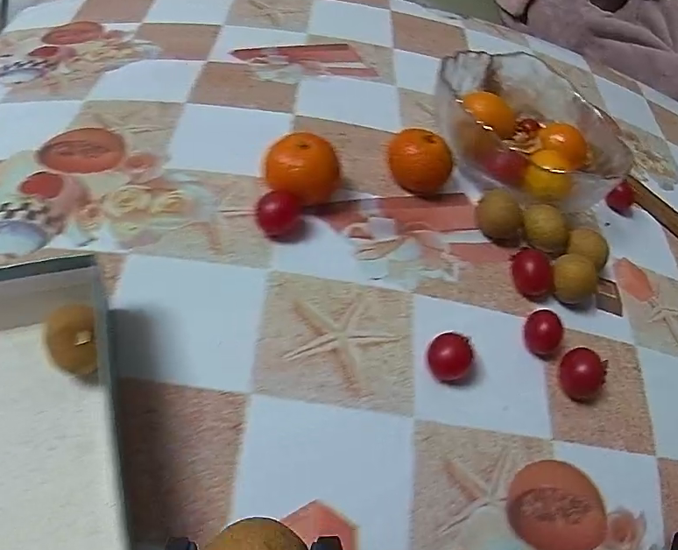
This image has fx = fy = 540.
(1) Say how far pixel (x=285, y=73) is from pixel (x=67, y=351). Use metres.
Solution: roughly 0.255 metres
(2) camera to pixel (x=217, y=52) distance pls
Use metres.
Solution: The camera is 0.370 metres from pixel (x=217, y=52).
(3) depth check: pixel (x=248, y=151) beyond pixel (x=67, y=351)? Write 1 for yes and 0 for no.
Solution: 1
